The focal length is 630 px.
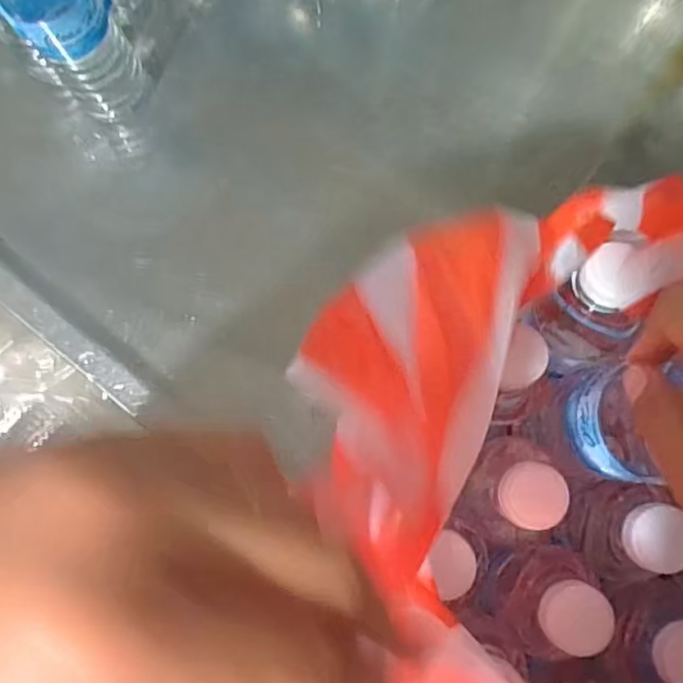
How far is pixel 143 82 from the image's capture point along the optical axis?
52.6 cm

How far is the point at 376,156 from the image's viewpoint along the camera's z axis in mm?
497

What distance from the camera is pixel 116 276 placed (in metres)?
0.495

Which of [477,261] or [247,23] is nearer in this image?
[477,261]

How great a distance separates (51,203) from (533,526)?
1.415 ft

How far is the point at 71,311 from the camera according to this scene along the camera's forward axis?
483 millimetres

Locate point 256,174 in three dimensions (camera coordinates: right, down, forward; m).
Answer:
(-0.067, -0.132, 0.511)

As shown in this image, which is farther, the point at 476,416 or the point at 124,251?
the point at 124,251

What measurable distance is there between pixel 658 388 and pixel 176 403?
13.51 inches

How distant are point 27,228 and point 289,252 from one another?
207 millimetres

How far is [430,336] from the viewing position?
192 mm

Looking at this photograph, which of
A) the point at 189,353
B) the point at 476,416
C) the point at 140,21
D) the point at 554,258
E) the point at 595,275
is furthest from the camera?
the point at 140,21

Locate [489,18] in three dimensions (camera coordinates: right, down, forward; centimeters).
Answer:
(14.1, -30.6, 61.7)

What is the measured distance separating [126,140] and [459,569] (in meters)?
0.426

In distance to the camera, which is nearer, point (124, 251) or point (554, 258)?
point (554, 258)

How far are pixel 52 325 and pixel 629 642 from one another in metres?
0.432

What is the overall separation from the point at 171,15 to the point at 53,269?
0.235 metres

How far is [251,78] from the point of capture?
53.0cm

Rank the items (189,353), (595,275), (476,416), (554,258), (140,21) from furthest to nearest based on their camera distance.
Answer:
(140,21) → (189,353) → (595,275) → (554,258) → (476,416)

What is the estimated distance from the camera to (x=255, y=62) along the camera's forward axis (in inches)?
20.99

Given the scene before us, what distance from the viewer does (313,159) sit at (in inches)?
19.85

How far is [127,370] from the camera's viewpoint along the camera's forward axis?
476 mm

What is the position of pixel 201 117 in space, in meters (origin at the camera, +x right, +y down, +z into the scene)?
(-0.114, -0.181, 0.525)
